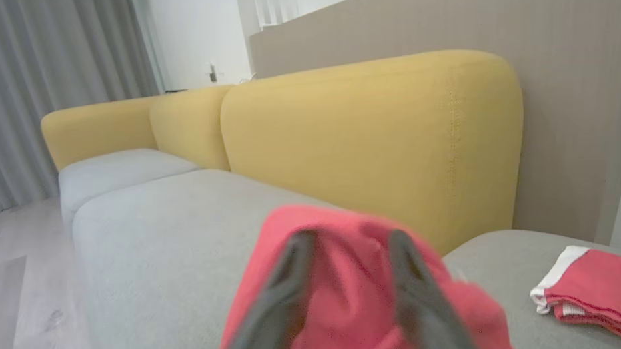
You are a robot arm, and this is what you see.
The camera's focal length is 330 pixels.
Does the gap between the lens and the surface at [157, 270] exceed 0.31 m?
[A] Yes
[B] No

A

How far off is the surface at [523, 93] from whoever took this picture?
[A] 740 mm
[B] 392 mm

A

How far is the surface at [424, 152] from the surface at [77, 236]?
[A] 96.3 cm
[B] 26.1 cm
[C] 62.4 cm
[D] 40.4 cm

A

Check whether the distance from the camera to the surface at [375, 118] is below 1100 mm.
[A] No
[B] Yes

B

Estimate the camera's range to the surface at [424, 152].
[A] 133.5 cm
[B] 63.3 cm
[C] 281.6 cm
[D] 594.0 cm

B

